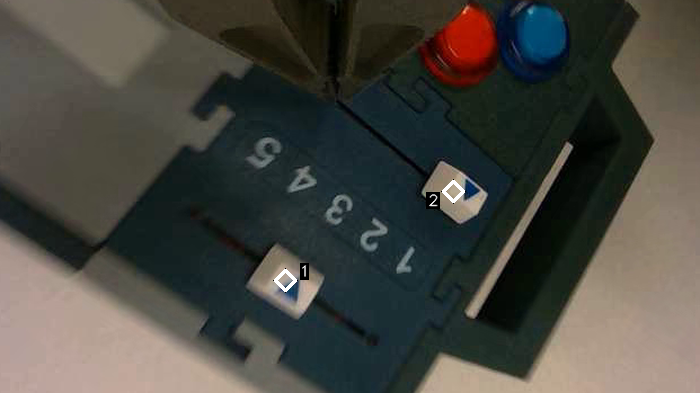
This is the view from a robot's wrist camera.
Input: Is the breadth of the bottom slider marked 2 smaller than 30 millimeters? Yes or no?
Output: yes
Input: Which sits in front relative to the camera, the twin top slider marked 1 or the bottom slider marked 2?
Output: the twin top slider
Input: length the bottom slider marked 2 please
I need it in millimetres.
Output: 20 millimeters
